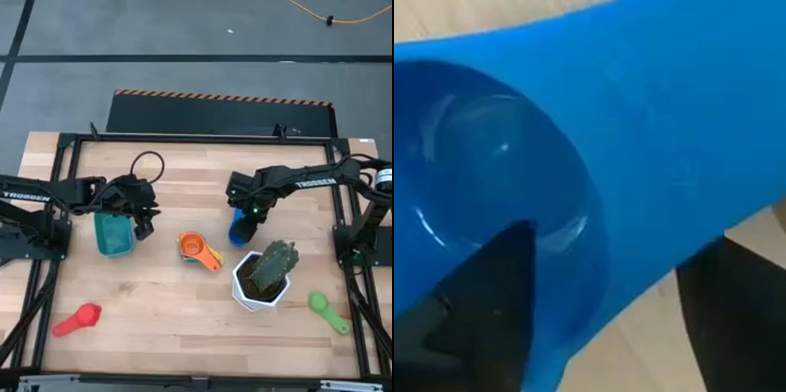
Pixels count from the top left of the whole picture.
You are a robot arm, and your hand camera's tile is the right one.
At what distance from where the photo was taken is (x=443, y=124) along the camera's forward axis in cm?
12.1

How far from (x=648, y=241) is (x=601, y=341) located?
0.210ft

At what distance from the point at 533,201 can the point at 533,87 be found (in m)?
0.051

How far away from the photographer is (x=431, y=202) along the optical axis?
127mm

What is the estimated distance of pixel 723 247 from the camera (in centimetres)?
8.9

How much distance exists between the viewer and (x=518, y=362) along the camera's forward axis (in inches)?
3.13

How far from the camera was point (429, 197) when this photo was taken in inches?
4.97

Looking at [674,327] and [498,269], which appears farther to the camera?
[674,327]

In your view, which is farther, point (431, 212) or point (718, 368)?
point (431, 212)

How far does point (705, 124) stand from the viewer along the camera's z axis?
0.078 metres

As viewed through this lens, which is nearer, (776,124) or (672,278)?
(776,124)

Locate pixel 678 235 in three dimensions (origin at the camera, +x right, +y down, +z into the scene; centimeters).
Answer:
(1.3, 0.6, 8.4)

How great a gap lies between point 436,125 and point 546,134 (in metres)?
0.026

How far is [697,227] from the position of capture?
84 millimetres

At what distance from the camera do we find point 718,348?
87mm

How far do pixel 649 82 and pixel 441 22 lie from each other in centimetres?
6.3

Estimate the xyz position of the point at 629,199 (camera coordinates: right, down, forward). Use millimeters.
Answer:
(6, 0, 81)

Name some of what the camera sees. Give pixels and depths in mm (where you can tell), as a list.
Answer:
- blue scoop (613,247)
- blue measuring cup (530,172): 122 mm
